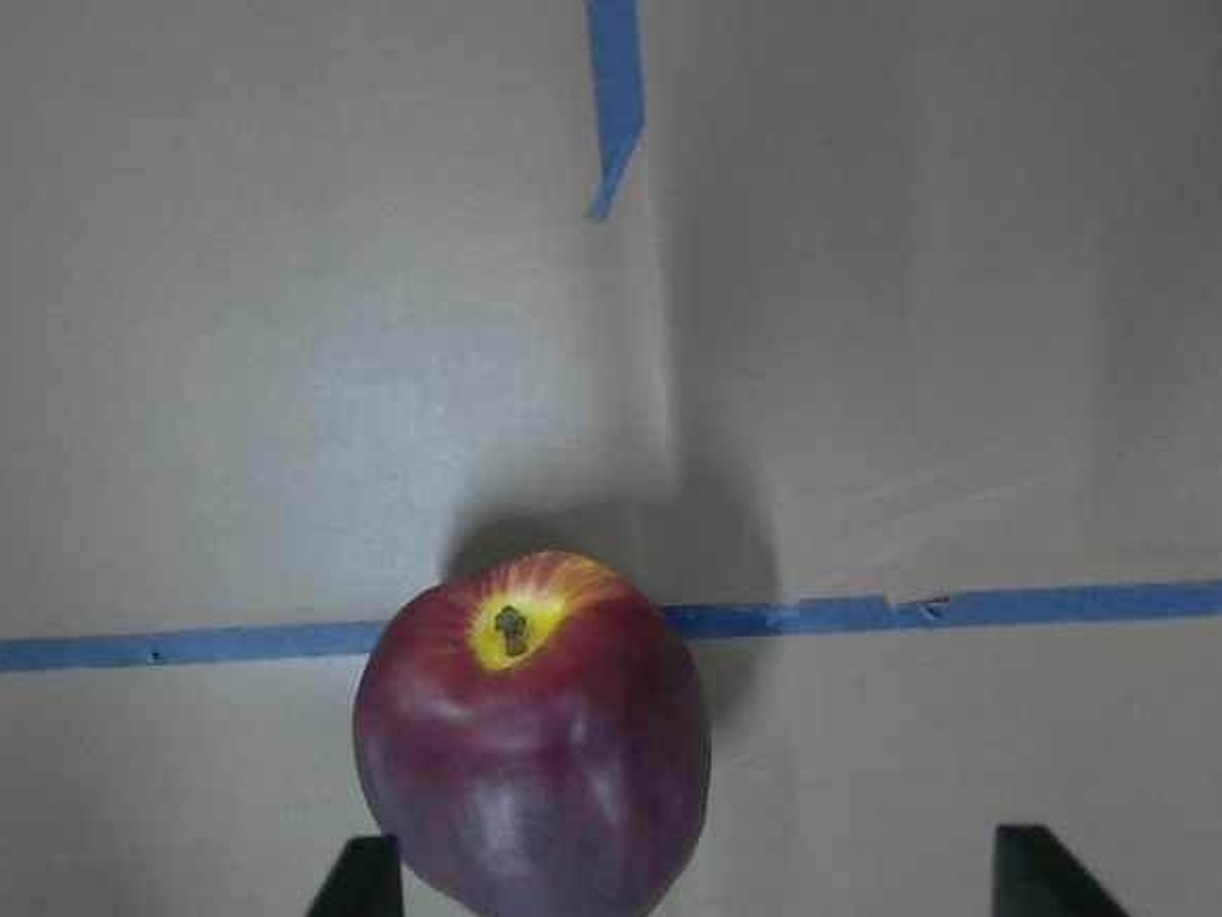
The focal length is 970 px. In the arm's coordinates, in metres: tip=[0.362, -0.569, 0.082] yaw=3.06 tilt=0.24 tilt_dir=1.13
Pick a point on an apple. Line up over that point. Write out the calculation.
Apple: at (534, 712)
Going straight down, the gripper lands at: (694, 724)
Gap right in the image ≈ -0.030 m
Gap up in the image ≈ 0.010 m
Image right, in the arm's axes = (cos(yaw), sin(yaw)) = (cos(3.06), sin(3.06)) = (-0.997, 0.082)
Image up, in the arm's axes = (-sin(yaw), cos(yaw)) = (-0.082, -0.997)
Move = gap right × image right + gap up × image up = -0.030 × (-0.997, 0.082) + 0.010 × (-0.082, -0.997) = (0.029, -0.012) m
Goal = tip + move = (0.362, -0.569) + (0.029, -0.012) = (0.391, -0.581) m
Distance to move = √(0.029² + (-0.012)²) = 0.031 m
Lined up before moving (within 0.02 m)? 0.031 ≥ 0.02, so no
